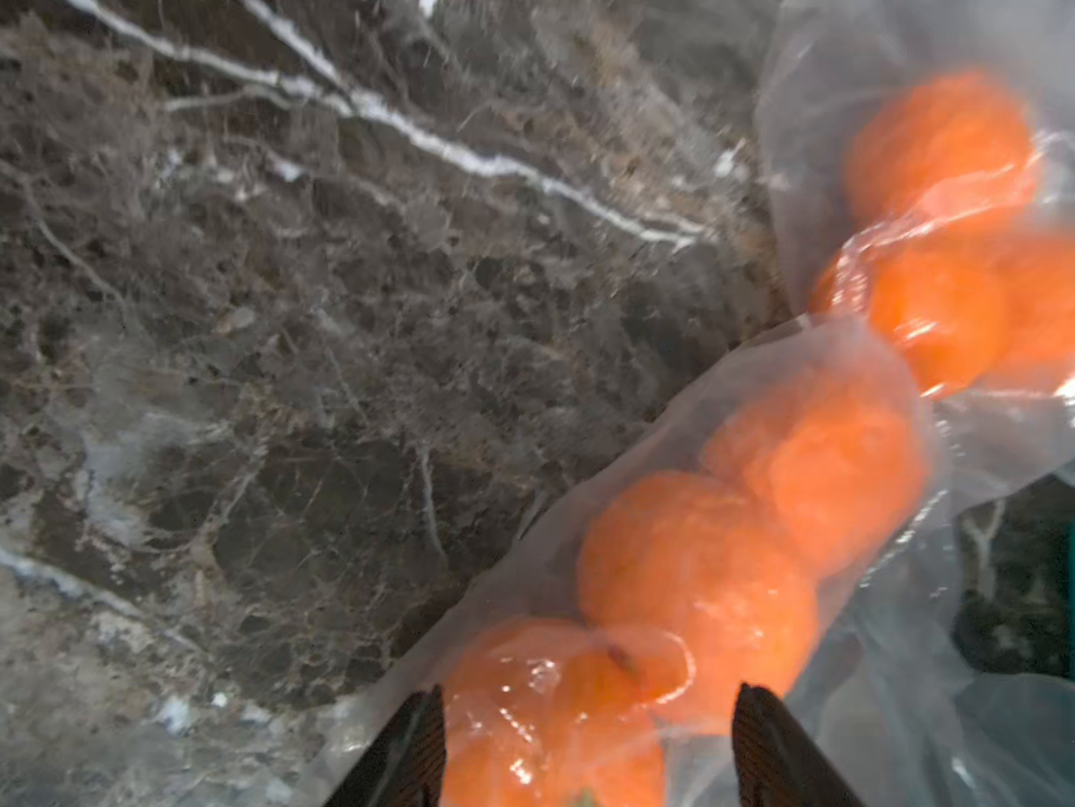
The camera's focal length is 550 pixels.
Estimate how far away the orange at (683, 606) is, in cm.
15.2
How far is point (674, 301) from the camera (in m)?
0.24
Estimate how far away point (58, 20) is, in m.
0.18
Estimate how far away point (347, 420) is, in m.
0.18
